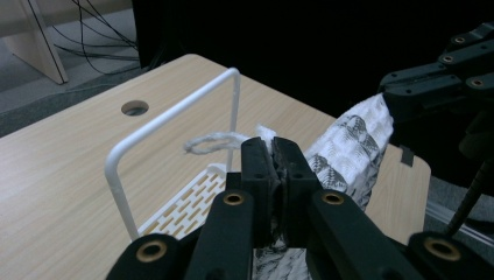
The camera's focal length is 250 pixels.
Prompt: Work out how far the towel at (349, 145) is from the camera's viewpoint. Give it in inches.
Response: 5.1 inches

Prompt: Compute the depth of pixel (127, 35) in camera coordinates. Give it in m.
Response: 1.919 metres

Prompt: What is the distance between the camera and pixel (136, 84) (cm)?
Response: 53.2 centimetres

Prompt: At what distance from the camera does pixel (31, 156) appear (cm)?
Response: 37.0 centimetres

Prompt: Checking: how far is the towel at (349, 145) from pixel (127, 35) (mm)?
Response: 2185 millimetres

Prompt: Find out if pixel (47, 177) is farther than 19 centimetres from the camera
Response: Yes

